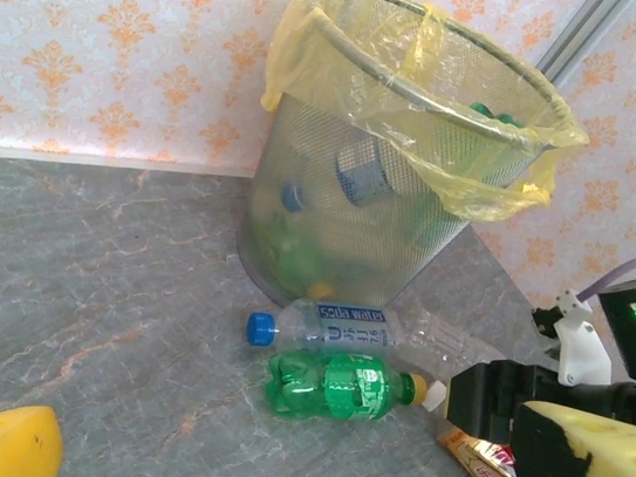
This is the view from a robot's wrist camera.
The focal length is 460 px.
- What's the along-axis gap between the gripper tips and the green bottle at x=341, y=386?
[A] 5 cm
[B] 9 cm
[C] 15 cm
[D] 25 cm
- [D] 25 cm
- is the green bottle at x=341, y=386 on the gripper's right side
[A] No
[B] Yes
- [B] Yes
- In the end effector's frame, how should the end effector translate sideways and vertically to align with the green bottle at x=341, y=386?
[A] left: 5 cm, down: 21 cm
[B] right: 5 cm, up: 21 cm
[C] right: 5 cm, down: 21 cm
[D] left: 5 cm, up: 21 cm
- [C] right: 5 cm, down: 21 cm
